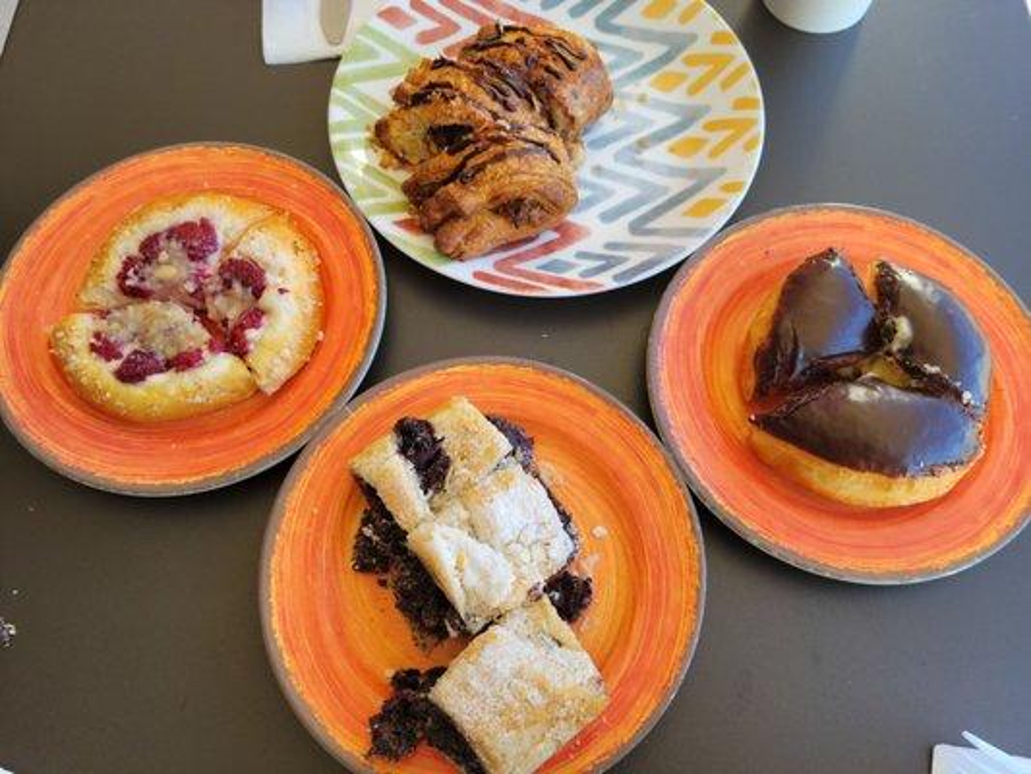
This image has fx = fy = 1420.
1. Check whether the distance from the camera to the pastry on plate at pixel column 192, row 308 exceeds 50 cm.
Yes.
2. Check whether the distance from the camera to the chocolate icing at pixel column 877, row 428 exceeds 100 cm.
No.
3. Check whether the distance from the camera to the spot at pixel column 689, row 175 exceeds 110 cm.
No.
4. Check whether the distance from the camera to the braided croissant pastry at pixel column 496, row 134 exceeds 100 cm.
No.
5. Check whether the distance from the camera to the spot at pixel column 424, row 647 exceeds 100 cm.
No.
